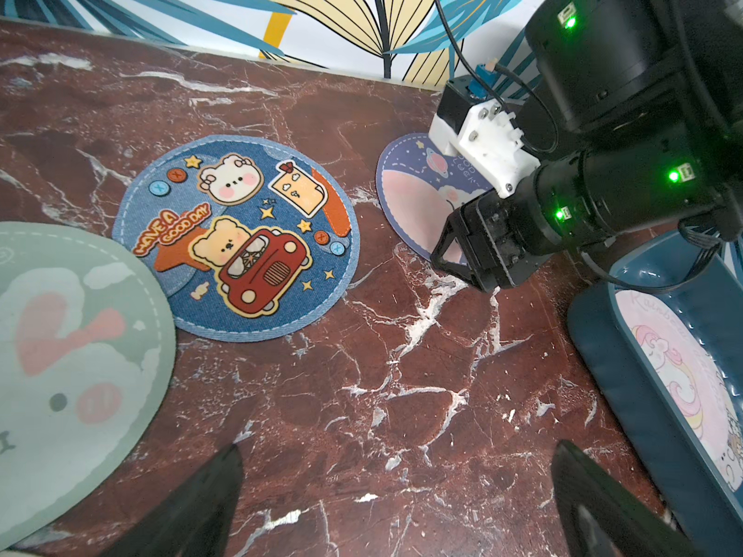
distance left right from fingers to the pink unicorn coaster seen at <675, 372> in centimetres? Just the number. Positive means right. Answer: 31.9
Advance the TCP 8.8 centimetres along its approach direction: would it remain short of the pink unicorn coaster seen at <675, 372>? Answer yes or no. Answer: Yes
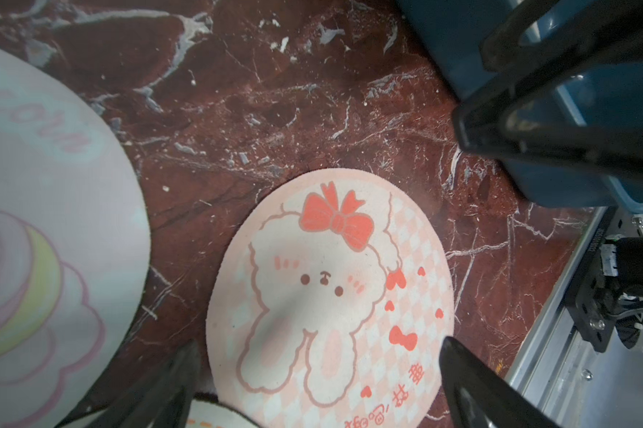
distance left right from fingers to the red bow in centimetres? Just the number. Count right as positive. Answer: -0.1
Advance the TCP 20 centimetres along its approach direction: would it remain short of the red bow? Answer yes or no. Answer: No
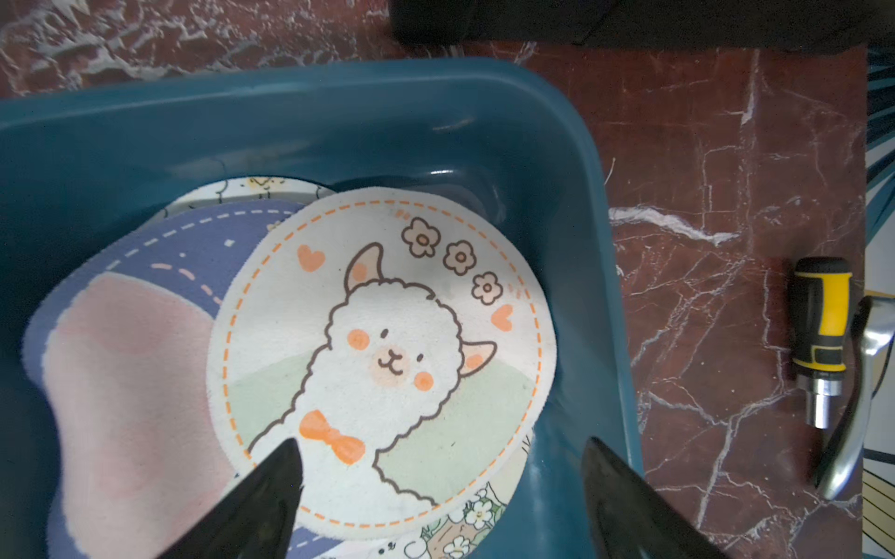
distance left right from fingers to the llama coaster seen at <382, 358> in centimetres? Just the number. Count right as positive. Answer: -3.0
Advance the TCP 3.7 centimetres along its approach direction: would it remain short of the llama coaster seen at <382, 358>? Answer yes or no. Answer: Yes
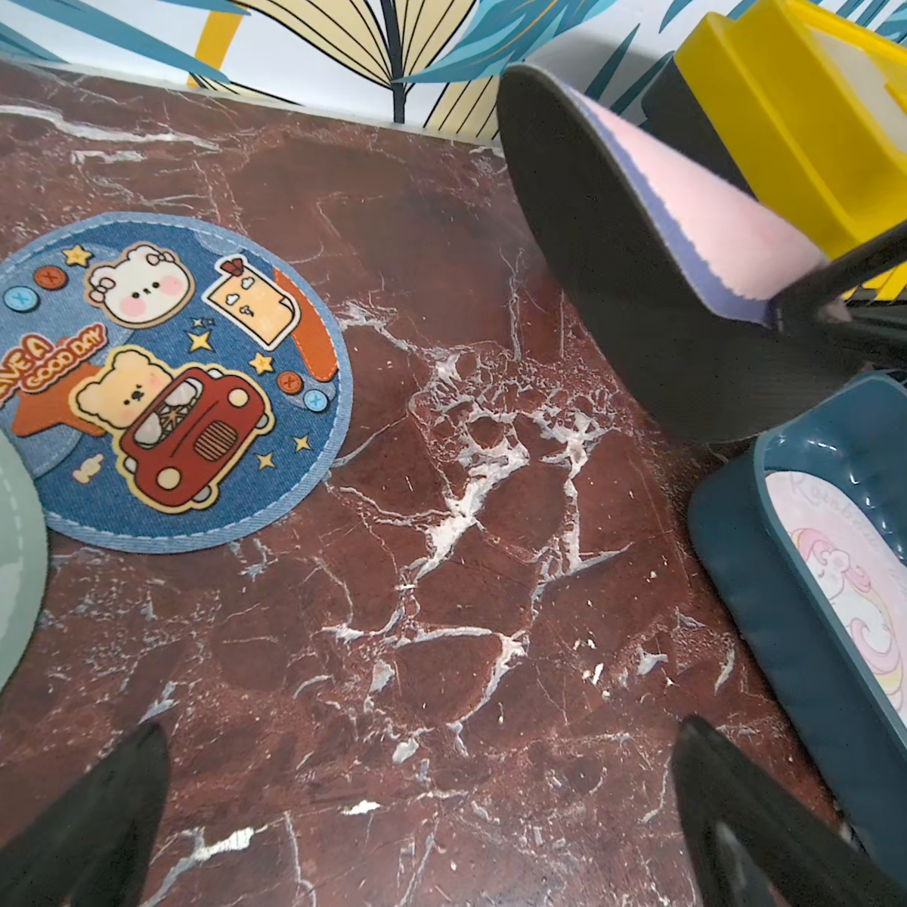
distance left right from fingers to the red car in centimetres? Just the number. Use signs: + is right. Answer: -10.6
Advance the TCP 30 centimetres along its approach direction: would it remain short of the red car? Answer yes or no. Answer: No
